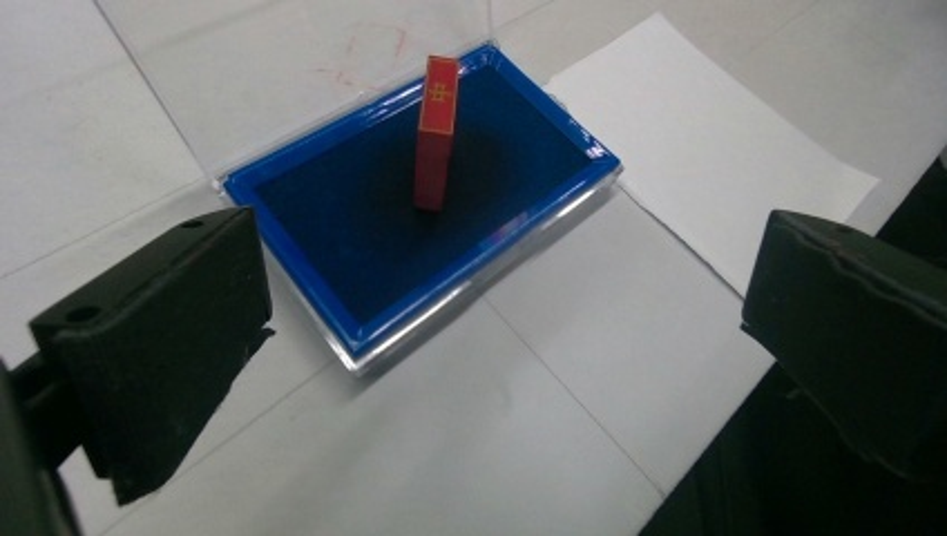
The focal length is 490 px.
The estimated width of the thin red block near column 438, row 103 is 1.1 centimetres.
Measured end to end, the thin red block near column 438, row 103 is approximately 5.0 centimetres.
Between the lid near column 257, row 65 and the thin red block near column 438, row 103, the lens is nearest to the thin red block.
